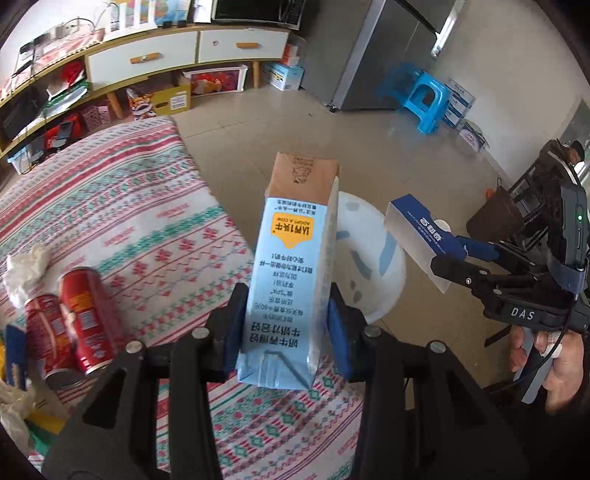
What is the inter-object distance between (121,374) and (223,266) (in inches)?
6.65

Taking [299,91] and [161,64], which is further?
[299,91]

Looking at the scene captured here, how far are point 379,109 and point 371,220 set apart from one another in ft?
4.958

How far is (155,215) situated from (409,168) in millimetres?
1178

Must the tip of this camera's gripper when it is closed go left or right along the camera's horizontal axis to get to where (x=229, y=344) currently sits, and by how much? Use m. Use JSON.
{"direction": "left", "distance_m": 0.020}

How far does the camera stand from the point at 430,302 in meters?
0.632

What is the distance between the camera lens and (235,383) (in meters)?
0.158

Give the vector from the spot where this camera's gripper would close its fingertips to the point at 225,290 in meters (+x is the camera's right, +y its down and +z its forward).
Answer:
(-0.057, 0.021, 0.075)

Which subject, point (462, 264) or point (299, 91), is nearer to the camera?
point (462, 264)

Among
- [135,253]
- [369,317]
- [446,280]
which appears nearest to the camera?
[446,280]

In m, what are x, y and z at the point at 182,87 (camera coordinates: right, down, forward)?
(-0.443, -0.625, 0.761)

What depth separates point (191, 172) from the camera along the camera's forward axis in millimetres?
275

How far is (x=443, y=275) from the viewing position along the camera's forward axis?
15.0 cm

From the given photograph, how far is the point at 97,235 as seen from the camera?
191 mm

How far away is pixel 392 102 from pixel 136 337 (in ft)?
6.008

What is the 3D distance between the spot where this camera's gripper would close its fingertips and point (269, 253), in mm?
37

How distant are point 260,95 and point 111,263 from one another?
3.902 feet

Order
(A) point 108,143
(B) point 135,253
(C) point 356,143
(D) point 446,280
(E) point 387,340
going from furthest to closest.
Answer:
(C) point 356,143
(A) point 108,143
(B) point 135,253
(D) point 446,280
(E) point 387,340

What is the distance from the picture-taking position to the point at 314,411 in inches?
6.29

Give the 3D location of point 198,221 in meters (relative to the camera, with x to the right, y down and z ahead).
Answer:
(-0.097, -0.012, 0.239)

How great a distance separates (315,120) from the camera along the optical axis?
1.036 meters

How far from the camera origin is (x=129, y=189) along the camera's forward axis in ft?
0.752

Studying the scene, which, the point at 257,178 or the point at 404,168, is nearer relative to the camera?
the point at 257,178

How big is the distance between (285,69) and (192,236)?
1.256m

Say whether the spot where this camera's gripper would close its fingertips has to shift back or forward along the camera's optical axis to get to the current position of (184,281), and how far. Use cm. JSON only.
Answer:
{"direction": "forward", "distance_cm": 6.6}

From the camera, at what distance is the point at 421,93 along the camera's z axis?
1409mm

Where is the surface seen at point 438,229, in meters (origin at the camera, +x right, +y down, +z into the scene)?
(0.145, -0.002, 0.179)
